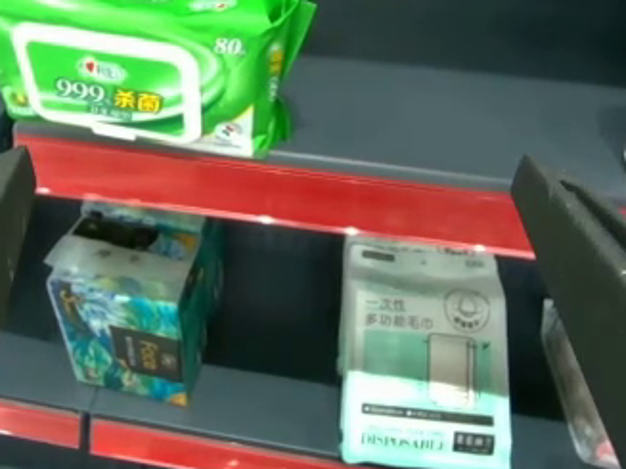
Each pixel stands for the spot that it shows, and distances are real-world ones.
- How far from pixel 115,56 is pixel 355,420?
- 48.5 cm.
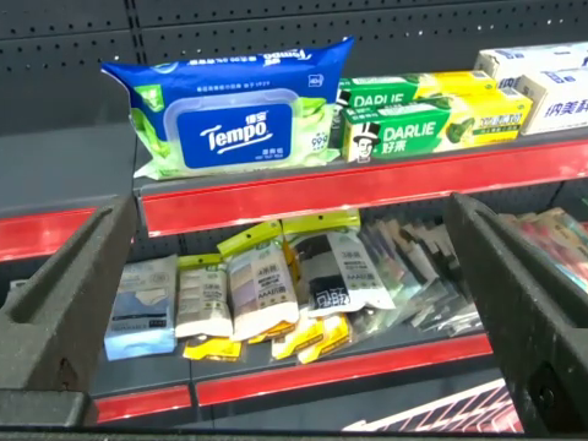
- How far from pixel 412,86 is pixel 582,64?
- 16.8 cm.
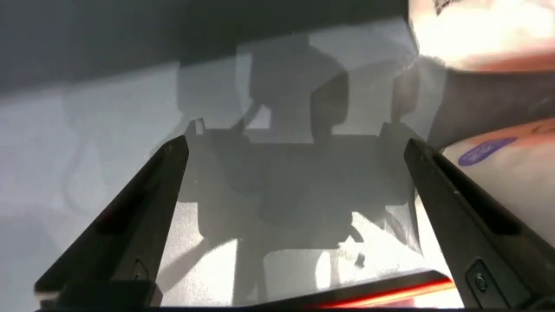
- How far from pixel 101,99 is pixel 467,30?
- 17.2 cm.
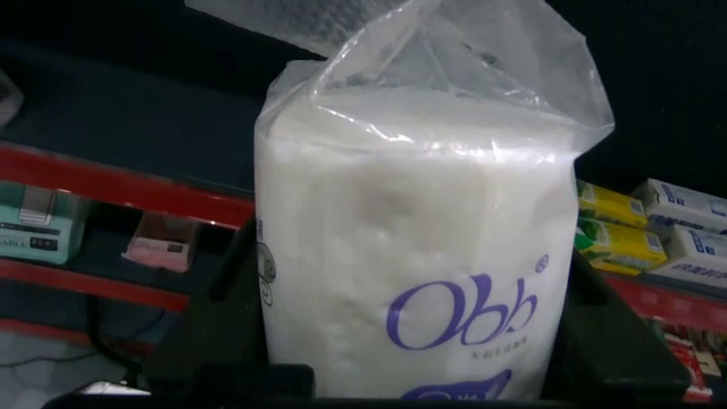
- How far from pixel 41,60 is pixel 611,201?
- 65.3 cm.
